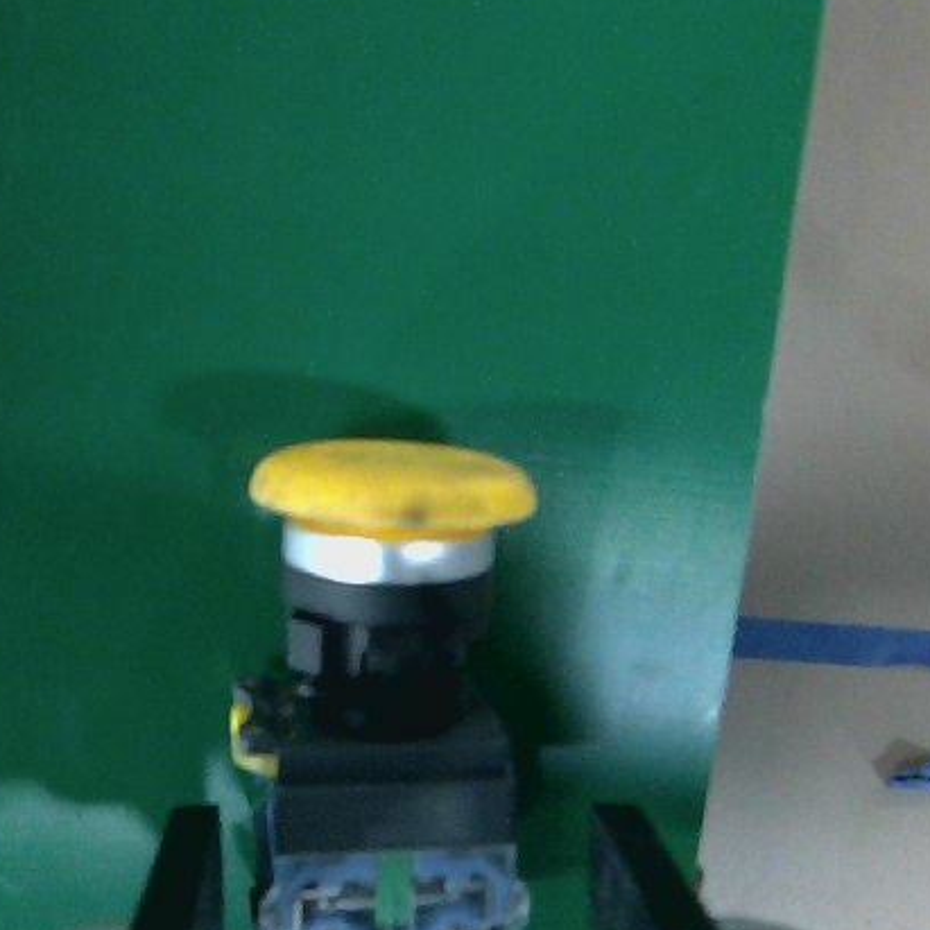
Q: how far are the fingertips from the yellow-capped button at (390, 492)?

Approximately 6.2cm.

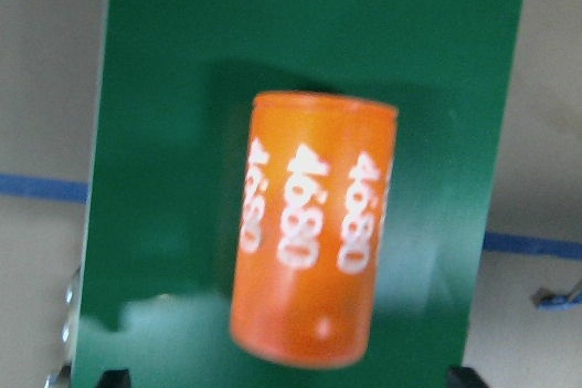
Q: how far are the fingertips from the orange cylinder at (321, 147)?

Approximately 7.2cm.

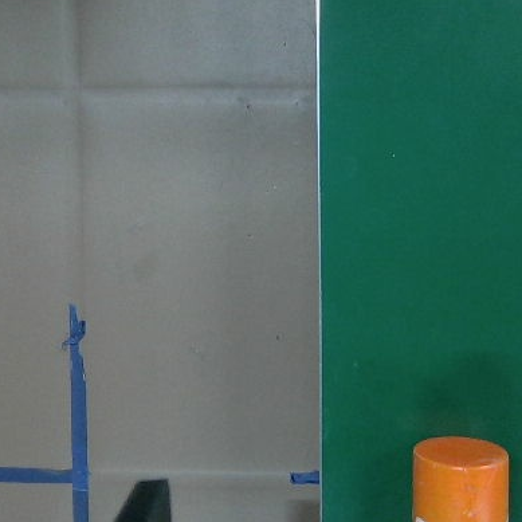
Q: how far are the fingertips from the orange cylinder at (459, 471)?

Approximately 13.8cm.

